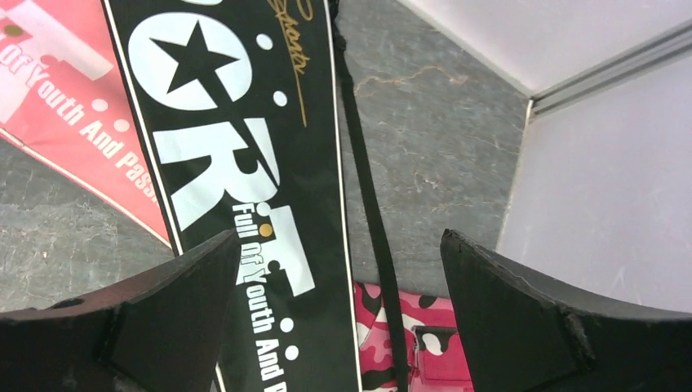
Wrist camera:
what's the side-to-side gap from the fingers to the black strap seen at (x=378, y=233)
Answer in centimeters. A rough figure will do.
right 4 centimeters
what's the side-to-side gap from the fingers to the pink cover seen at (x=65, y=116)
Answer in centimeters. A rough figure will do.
left 23 centimeters
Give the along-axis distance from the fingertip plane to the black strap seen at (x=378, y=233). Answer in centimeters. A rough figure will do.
15 centimeters
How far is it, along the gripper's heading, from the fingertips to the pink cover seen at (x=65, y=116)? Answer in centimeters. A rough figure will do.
16 centimeters
